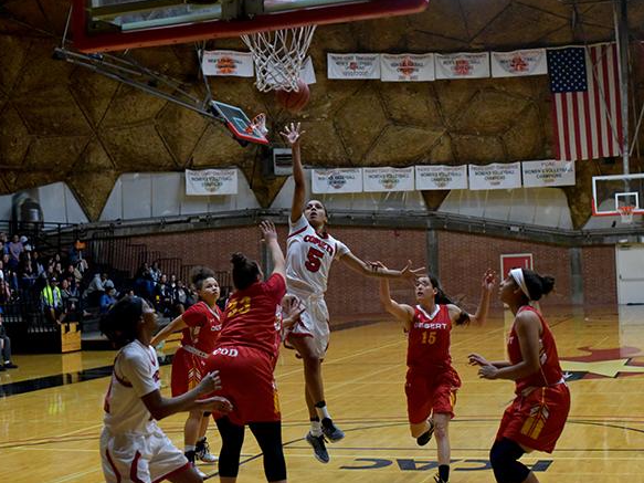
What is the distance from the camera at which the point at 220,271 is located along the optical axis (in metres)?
29.7

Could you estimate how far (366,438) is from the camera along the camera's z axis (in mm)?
8877

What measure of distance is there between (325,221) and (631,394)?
17.9 ft

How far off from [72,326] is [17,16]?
12.0m

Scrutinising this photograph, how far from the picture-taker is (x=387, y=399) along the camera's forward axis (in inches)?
452

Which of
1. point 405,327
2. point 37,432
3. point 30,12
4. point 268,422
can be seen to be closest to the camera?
point 268,422

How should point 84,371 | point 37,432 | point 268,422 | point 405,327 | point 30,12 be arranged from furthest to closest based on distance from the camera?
1. point 30,12
2. point 84,371
3. point 37,432
4. point 405,327
5. point 268,422

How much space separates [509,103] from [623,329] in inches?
518

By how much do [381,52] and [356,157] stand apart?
3796 millimetres

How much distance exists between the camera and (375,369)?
15.0 m

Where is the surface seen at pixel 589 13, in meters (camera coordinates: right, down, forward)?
(9.08, -7.73, 29.56)

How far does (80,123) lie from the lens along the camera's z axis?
95.7 feet

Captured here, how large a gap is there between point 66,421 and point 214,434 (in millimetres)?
2226

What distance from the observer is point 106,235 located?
2904 cm

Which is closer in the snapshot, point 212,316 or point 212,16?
point 212,16

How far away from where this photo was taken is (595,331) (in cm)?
1975

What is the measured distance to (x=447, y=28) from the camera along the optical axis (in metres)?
30.8

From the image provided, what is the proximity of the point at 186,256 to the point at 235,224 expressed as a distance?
201 cm

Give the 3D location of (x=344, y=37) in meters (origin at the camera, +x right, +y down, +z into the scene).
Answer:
(0.77, -7.15, 30.46)

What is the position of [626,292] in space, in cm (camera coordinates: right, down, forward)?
(1077, 179, 3076)

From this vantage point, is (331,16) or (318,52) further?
(318,52)

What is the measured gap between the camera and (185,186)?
29969 mm

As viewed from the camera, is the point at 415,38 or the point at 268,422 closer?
the point at 268,422
